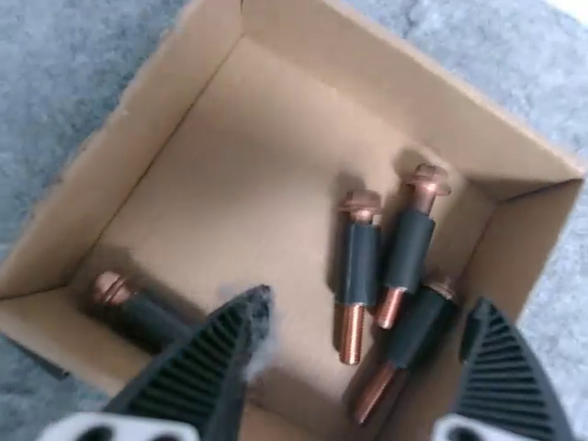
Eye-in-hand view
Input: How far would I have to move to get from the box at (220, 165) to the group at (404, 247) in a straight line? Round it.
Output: 9 centimeters
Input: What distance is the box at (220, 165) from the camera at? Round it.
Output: 20 centimeters
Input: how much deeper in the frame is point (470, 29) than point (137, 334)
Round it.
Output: 6 centimeters
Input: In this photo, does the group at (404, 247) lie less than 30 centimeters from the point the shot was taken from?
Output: yep
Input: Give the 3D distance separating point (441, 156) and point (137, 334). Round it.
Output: 16 centimeters
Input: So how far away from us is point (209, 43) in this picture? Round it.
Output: 17 centimeters
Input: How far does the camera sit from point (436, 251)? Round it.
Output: 20 centimeters
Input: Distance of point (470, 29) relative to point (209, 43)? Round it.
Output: 14 centimeters
